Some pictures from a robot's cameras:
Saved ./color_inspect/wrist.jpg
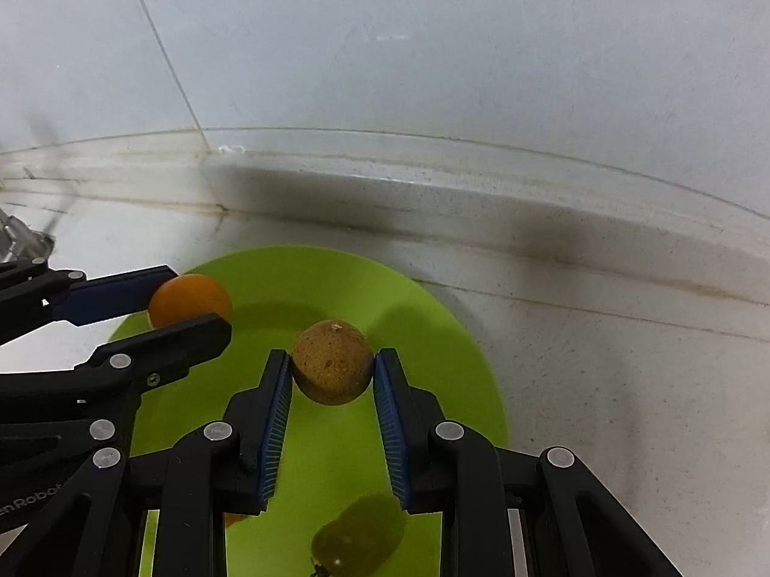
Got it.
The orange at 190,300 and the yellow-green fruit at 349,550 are 4.5 inches apart.
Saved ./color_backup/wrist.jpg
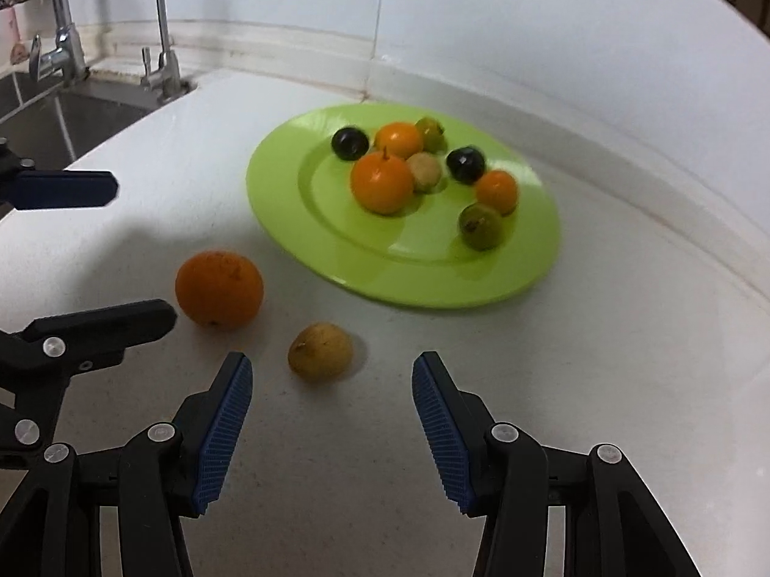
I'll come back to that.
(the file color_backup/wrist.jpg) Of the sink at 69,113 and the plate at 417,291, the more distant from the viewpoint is the sink.
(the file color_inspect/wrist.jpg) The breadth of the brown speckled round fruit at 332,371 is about 1.0 inches.
